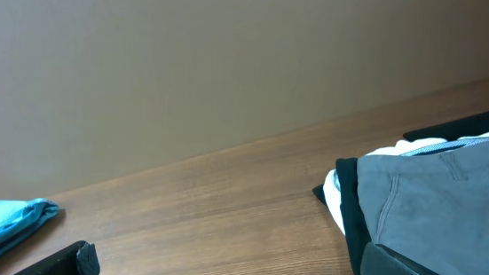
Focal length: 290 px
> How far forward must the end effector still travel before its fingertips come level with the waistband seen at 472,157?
22.4 centimetres.
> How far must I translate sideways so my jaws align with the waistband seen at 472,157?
Right 27.7 centimetres.
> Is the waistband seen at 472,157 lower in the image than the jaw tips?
No.
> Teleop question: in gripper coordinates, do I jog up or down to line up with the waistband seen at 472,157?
Down.
